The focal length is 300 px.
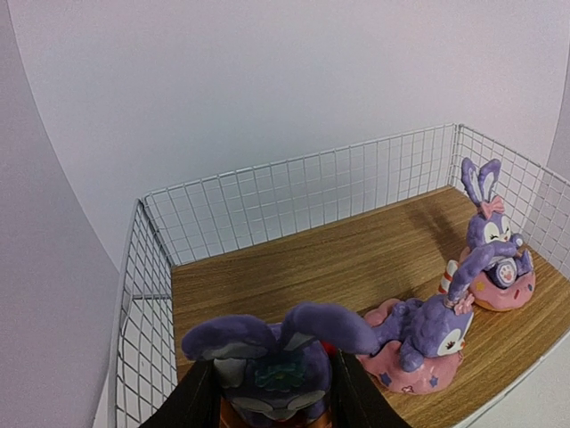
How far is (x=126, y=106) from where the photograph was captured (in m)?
0.491

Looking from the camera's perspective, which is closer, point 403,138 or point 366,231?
point 366,231

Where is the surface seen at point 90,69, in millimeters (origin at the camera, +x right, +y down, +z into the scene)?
(-341, -255, 442)

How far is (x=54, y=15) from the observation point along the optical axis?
1.228 ft

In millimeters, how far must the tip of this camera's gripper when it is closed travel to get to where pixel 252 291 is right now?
120

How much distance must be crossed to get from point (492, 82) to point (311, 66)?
1.235 feet

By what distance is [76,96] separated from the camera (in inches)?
18.48

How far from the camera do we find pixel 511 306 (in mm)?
146

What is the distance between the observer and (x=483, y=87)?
0.473m

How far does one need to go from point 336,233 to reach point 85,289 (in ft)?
2.026

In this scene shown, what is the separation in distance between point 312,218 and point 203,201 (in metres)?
0.231

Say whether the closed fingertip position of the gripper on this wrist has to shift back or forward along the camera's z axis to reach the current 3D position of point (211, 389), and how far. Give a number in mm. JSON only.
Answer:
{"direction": "back", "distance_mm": 18}

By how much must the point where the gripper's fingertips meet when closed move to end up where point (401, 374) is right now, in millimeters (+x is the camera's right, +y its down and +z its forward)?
(60, 27, 30)

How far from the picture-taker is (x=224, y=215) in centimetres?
63.7

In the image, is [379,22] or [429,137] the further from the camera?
[429,137]

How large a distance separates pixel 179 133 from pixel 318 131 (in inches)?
10.05

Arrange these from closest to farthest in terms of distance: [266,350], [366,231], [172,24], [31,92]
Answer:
[266,350] → [366,231] → [172,24] → [31,92]

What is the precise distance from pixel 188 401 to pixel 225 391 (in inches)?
0.70

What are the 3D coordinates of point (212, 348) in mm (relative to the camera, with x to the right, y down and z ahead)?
(-15, 32, 64)

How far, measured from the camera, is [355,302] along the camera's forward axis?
0.627ft

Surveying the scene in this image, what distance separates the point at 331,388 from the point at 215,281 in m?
0.160

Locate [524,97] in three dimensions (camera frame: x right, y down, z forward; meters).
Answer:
(0.538, -0.241, 0.476)

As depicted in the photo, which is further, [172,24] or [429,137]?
[429,137]

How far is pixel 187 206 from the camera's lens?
2.041 feet

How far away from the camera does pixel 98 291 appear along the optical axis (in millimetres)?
635

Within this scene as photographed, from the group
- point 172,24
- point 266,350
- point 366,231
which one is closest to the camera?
point 266,350

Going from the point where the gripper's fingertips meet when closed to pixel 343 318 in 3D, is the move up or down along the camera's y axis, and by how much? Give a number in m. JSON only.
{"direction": "up", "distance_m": 0.029}
